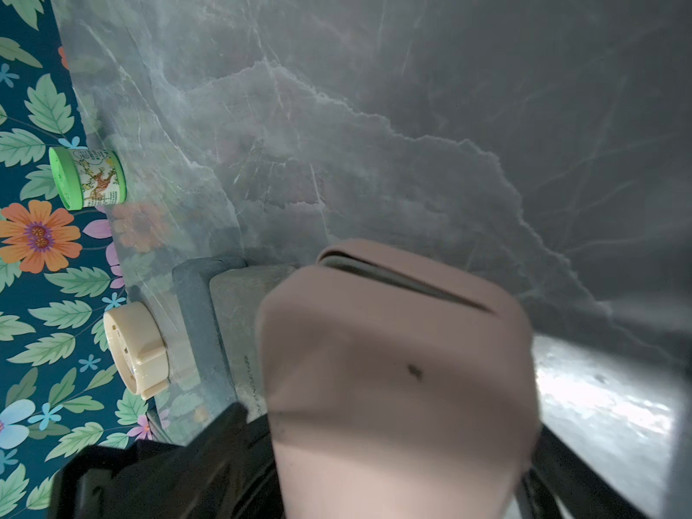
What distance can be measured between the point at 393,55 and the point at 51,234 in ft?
1.99

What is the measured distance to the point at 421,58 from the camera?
11.7cm

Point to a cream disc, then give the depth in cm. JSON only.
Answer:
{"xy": [135, 355], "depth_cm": 40.6}

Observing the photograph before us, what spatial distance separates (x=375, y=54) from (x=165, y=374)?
0.49 metres

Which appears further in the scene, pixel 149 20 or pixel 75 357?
pixel 75 357

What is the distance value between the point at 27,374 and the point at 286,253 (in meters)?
0.57

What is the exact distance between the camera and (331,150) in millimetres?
158

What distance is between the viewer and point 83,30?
1.167 feet

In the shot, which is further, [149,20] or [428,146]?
[149,20]

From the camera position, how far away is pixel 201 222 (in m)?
0.27

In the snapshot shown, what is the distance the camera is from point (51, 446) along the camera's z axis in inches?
20.60

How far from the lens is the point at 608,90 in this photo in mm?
84

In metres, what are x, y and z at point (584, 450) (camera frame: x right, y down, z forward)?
(0.094, 0.070, 0.109)

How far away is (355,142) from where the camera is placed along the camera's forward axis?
14.6cm

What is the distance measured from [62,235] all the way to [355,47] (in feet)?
1.92

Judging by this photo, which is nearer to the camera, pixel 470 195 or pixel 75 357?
pixel 470 195

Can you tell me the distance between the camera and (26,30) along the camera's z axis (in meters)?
0.44

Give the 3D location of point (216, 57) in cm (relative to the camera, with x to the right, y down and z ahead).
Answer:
(-8.9, -13.1, 20.5)
